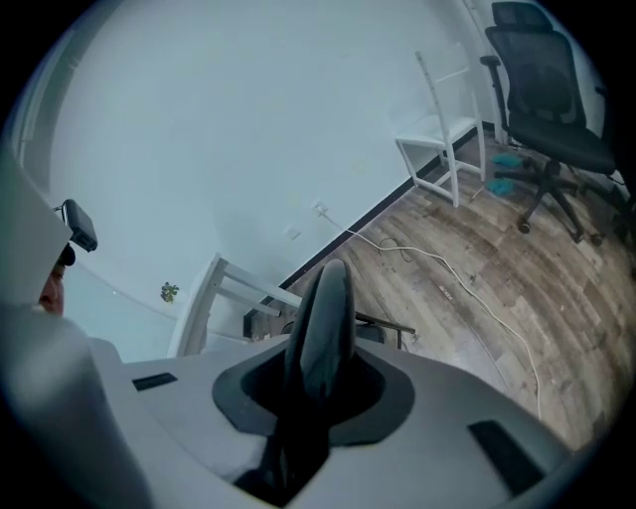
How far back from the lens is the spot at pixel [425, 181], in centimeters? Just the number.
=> 88.9
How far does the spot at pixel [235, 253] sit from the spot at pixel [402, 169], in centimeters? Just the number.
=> 135.7
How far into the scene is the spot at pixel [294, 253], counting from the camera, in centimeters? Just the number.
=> 117.4
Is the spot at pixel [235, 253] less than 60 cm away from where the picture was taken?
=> no
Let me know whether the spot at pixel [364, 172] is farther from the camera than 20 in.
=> yes
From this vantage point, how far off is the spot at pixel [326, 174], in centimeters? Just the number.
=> 81.0
